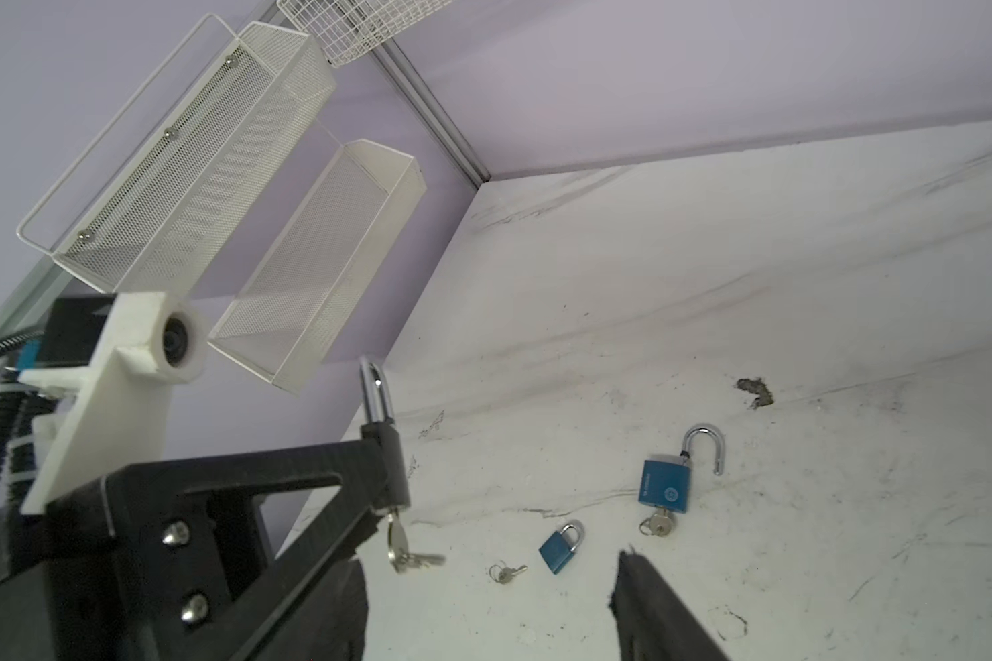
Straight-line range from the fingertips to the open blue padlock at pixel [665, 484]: thirty-three centimetres.
